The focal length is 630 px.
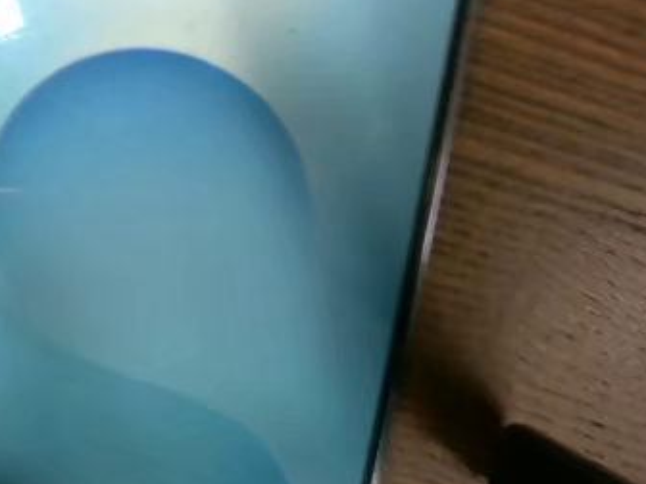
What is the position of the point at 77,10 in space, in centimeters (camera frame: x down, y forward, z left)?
(-2.8, 7.2, 3.0)

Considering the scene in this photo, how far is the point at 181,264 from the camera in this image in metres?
0.08

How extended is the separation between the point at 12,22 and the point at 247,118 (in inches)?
1.24

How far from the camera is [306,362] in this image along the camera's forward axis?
9.3 centimetres

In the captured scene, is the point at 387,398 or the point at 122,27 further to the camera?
the point at 387,398

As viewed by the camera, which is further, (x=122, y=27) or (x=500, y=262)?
(x=500, y=262)

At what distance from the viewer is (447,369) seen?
3.95 inches

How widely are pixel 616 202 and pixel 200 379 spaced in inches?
2.52

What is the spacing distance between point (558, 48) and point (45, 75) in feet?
0.22

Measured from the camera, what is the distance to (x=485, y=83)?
0.09 meters

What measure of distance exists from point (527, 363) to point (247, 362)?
0.04 meters

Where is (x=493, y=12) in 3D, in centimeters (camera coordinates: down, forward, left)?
(-2.9, 8.4, -2.1)

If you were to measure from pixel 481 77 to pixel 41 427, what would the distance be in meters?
0.08

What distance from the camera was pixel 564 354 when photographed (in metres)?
0.10

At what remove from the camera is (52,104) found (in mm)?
75

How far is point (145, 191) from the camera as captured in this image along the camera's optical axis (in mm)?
80

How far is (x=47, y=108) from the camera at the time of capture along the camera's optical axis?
2.94 inches

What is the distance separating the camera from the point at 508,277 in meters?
0.10

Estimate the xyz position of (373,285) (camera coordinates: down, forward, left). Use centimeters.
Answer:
(0.6, 9.2, -0.7)

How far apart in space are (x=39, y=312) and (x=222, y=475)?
38mm
